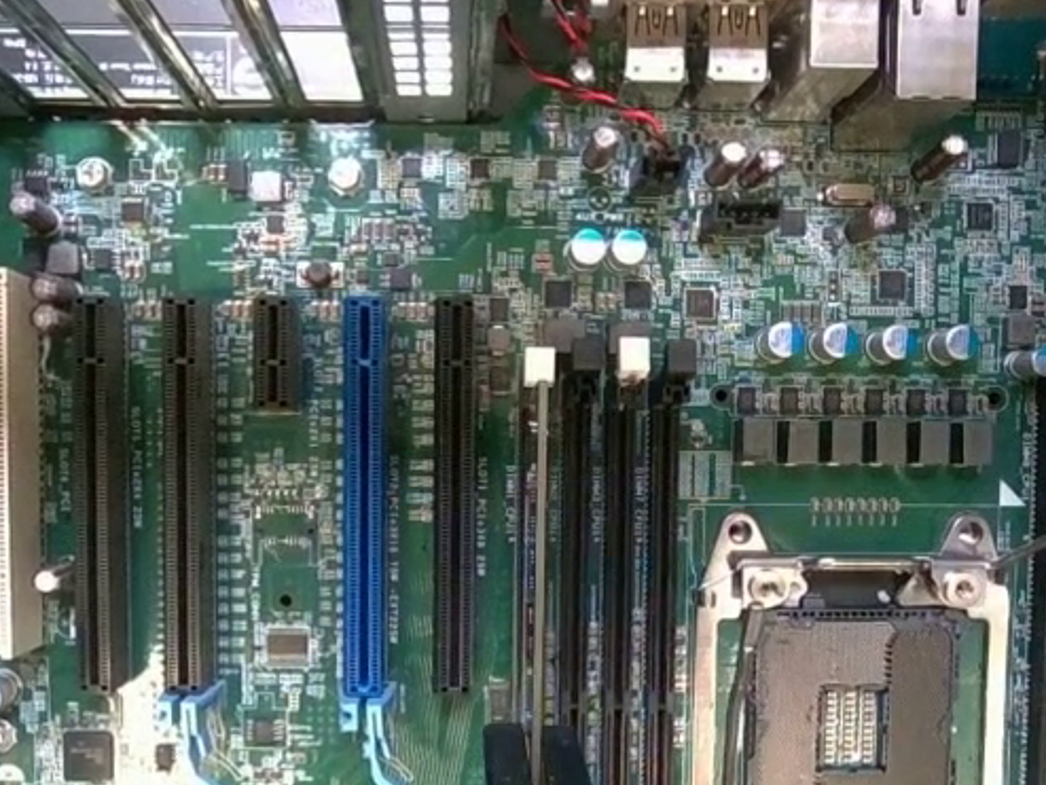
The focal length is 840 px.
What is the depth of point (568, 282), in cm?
19.4
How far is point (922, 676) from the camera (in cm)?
19.8
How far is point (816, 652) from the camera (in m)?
0.197
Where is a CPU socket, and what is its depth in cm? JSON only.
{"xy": [848, 714], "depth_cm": 19.9}
